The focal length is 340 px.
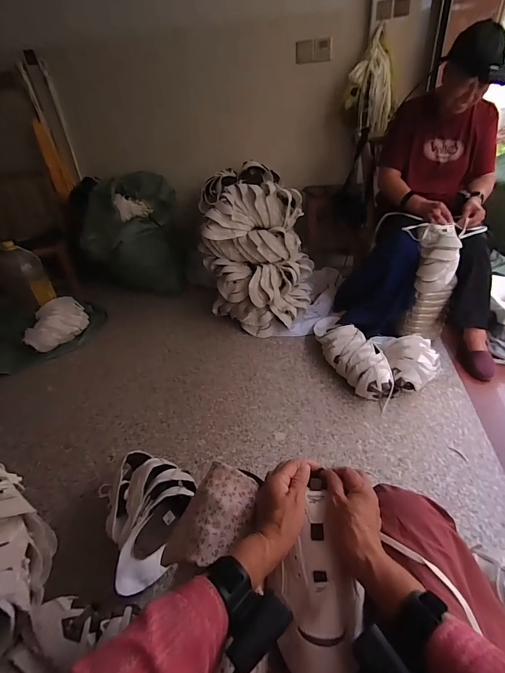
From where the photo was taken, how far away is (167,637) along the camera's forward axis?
0.987 ft

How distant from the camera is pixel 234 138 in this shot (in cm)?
206.0

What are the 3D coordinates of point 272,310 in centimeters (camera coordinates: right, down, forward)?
(8.6, -11.2, 147.3)

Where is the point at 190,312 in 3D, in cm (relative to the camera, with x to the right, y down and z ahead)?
(-31.9, -12.4, 176.9)

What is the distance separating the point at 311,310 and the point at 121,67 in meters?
1.752

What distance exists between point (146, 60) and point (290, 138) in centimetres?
92.1

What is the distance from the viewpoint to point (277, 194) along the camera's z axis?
1366 millimetres

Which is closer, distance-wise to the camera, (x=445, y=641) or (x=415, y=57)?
(x=445, y=641)

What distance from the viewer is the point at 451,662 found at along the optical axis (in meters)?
0.284

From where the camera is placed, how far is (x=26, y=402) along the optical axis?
1.222 metres

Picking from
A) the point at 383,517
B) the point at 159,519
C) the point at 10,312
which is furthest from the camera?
the point at 10,312

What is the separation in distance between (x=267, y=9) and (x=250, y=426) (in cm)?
195.4

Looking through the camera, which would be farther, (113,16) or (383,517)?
(113,16)

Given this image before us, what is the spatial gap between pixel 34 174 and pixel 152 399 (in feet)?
4.892

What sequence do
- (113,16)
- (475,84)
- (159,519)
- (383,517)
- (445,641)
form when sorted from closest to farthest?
1. (445,641)
2. (383,517)
3. (159,519)
4. (475,84)
5. (113,16)

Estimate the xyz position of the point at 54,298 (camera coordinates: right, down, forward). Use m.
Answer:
(-0.965, -0.185, 1.670)

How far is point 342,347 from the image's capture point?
1.212 meters

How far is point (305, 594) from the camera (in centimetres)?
39.6

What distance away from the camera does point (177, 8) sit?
1800 millimetres

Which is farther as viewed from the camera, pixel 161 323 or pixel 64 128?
pixel 64 128

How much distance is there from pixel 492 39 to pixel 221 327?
1.338 m

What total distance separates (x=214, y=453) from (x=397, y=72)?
1861 mm

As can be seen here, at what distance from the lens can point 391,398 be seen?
3.730 ft
